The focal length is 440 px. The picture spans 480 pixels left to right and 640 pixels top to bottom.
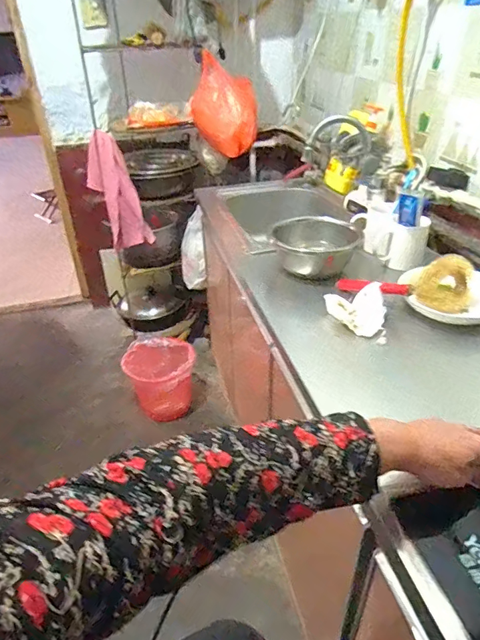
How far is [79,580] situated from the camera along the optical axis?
0.219 meters

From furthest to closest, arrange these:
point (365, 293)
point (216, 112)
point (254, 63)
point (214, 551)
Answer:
1. point (254, 63)
2. point (216, 112)
3. point (365, 293)
4. point (214, 551)

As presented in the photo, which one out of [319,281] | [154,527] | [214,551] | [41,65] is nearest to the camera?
[154,527]

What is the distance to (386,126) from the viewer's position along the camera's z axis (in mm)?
1306

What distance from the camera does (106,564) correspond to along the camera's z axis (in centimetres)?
23.5

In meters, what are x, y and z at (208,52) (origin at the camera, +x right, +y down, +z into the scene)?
(-0.105, -0.895, 1.468)

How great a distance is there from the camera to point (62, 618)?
0.205 metres

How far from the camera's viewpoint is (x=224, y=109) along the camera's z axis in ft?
4.693

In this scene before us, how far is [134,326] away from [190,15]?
1.199m

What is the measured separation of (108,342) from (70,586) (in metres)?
1.849

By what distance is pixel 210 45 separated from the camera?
147.2 centimetres

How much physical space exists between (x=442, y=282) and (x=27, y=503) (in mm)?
715

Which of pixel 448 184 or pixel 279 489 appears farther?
pixel 448 184

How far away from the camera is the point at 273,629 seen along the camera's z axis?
3.522 feet

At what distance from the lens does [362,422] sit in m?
0.397

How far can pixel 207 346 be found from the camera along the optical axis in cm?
195.2

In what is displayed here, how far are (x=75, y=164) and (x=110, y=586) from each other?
213.2cm

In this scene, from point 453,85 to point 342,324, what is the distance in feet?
2.337

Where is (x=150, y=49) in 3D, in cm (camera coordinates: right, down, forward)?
(-30.2, -91.2, 147.9)

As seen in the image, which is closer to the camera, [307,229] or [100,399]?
[307,229]

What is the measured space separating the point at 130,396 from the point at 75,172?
1.123 m

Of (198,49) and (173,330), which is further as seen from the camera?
(173,330)

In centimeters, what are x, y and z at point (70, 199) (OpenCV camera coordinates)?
(-83.4, -59.2, 214.3)
